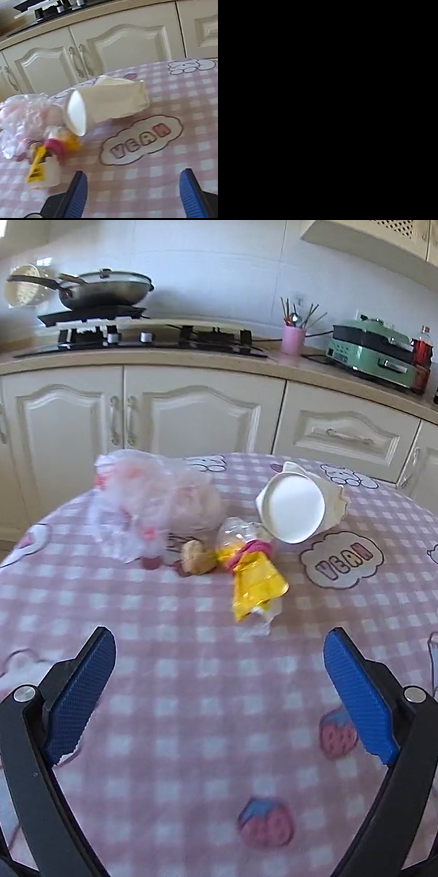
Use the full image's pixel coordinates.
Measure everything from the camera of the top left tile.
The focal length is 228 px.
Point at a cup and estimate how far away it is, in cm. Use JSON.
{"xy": [106, 108], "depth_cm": 23.3}
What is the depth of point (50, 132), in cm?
24.9
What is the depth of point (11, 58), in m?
0.948
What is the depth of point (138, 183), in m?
0.205
